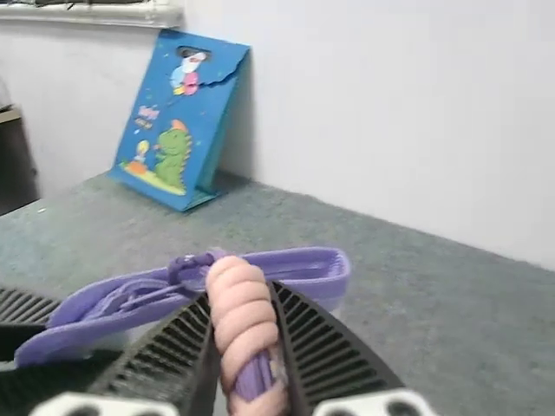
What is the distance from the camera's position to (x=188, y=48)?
618 millimetres

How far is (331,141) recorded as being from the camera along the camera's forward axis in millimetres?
565

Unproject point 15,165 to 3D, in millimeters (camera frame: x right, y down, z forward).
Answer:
(-814, -128, 1176)

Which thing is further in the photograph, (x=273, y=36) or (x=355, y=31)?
(x=273, y=36)

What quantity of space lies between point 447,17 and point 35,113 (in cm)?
101.0

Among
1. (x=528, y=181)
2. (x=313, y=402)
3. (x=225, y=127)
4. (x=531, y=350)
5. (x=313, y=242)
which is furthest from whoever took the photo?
(x=225, y=127)

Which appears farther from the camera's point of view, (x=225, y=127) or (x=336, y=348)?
(x=225, y=127)

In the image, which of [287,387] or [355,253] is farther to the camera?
[355,253]

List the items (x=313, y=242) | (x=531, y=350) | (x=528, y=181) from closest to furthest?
(x=531, y=350) < (x=528, y=181) < (x=313, y=242)

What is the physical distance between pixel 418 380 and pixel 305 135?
1.200ft

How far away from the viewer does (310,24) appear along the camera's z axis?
0.509 metres

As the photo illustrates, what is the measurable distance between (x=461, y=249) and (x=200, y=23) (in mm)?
502

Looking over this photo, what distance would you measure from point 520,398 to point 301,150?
0.409m

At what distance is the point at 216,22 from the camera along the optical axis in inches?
23.25

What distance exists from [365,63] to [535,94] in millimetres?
191

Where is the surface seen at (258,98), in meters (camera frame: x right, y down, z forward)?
(-0.043, -0.170, 0.604)

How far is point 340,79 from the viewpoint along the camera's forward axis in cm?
51.7

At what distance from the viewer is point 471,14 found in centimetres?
40.6

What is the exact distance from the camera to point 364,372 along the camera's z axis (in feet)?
0.276

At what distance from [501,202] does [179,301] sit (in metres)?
0.441

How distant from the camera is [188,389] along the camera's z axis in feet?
0.258

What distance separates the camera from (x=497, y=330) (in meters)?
0.387

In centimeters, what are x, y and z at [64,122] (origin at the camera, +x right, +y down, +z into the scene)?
(-53.6, -20.8, 94.8)
